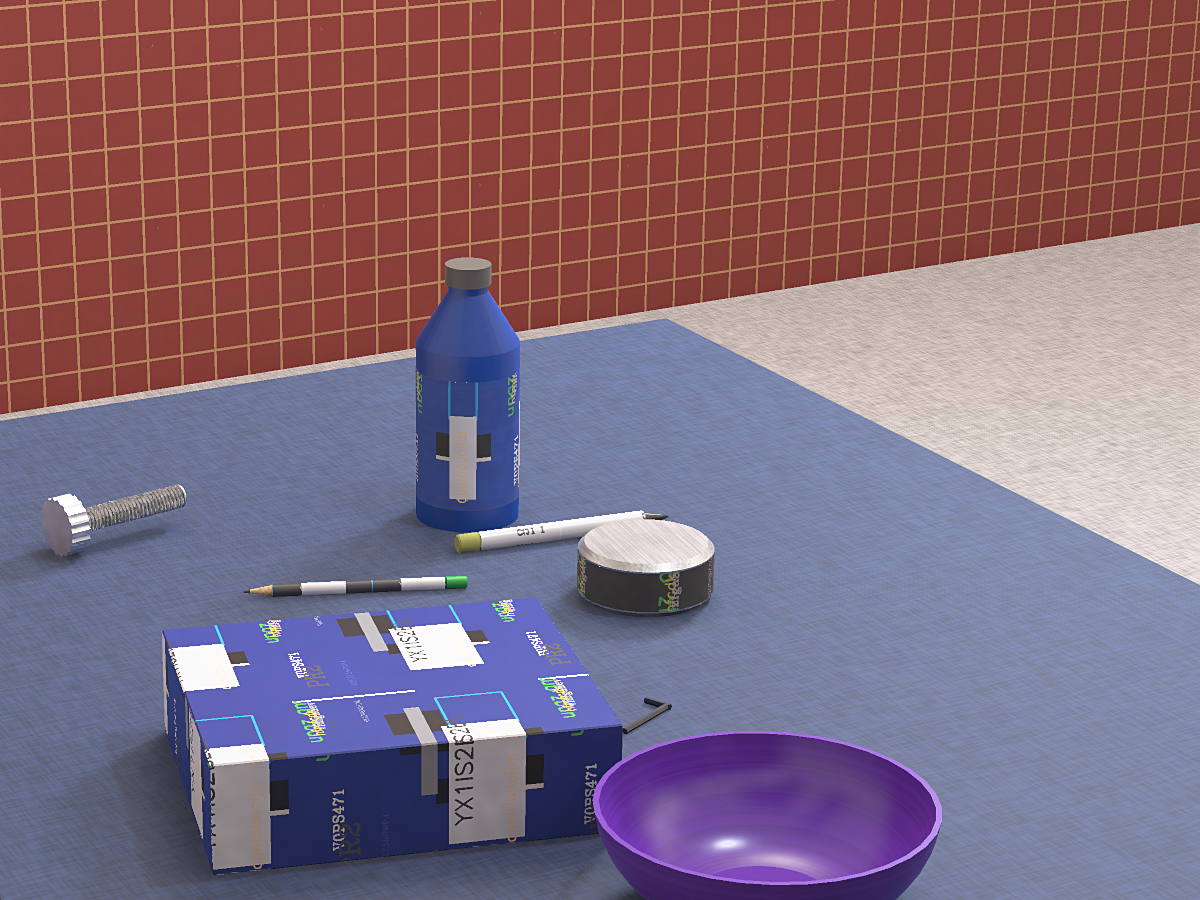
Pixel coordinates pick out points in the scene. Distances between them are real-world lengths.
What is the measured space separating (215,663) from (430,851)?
166 millimetres

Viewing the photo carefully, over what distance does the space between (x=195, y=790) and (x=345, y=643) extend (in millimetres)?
130

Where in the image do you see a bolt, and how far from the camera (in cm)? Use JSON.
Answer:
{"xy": [79, 521], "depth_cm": 193.3}

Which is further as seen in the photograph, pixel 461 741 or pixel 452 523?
pixel 452 523

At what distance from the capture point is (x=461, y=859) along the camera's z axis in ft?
5.12

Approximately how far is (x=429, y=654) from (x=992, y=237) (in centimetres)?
408.6

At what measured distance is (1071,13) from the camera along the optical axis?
556.9 cm

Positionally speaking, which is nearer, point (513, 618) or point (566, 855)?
point (566, 855)

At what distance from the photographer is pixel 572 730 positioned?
5.141ft

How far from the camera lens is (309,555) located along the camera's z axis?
1.96 meters

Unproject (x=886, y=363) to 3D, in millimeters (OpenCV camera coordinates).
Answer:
(470, -142, 5012)

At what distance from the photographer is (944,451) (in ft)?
15.11

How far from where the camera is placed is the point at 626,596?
186.4 cm

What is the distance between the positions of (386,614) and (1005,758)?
1.156ft

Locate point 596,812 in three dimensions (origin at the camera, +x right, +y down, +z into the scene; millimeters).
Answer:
(-2, 177, 1490)

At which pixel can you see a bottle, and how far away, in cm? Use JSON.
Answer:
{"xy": [467, 407], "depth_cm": 197.4}

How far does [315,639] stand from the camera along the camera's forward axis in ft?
5.49

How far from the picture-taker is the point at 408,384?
2.29 metres

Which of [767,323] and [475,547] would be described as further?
[767,323]
